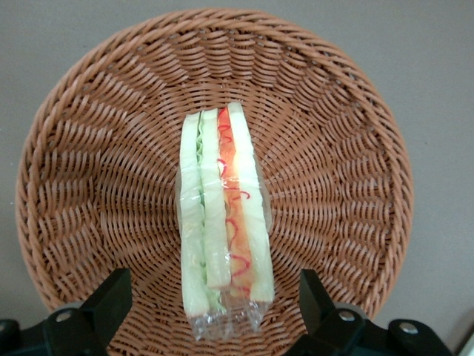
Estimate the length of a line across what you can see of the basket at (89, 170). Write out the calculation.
Physical size ≈ 28.9 cm
Opposite edges: (17, 182), (412, 182)
Size in the image = 412 - 17 = 395 px
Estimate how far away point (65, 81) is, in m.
0.197
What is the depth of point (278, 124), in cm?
24.9
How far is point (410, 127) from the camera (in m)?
0.272
